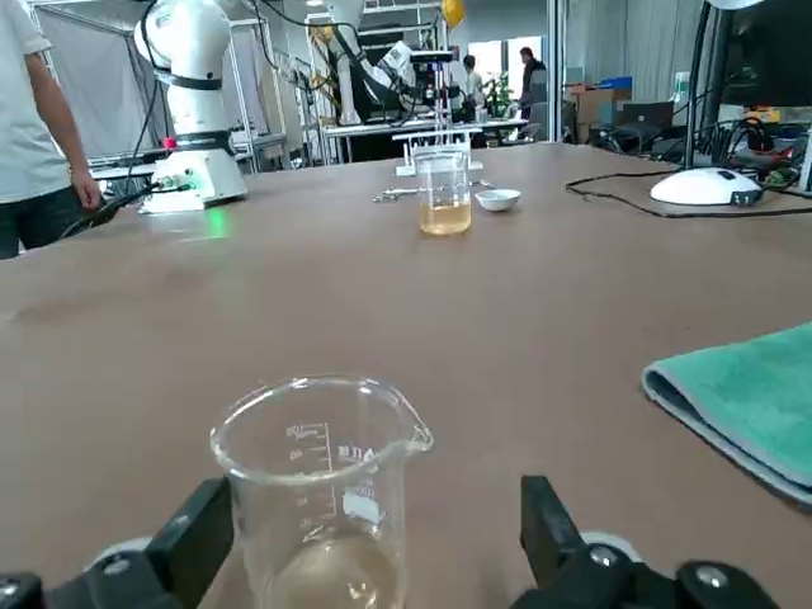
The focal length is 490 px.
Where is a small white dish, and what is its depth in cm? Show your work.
Pixel: (500, 199)
Edge pixels: (478, 200), (518, 200)
Size in pixels = 518 - 478 = 40 px
Actual size: about 5.8 cm
Distance = focal length * actual size / size in pixels = 490 * 5.8 / 40 = 71.0 cm
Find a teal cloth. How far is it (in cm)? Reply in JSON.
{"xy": [742, 393], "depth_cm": 24.2}
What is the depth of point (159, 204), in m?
1.040
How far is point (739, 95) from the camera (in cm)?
128.0
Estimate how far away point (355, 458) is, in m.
0.180
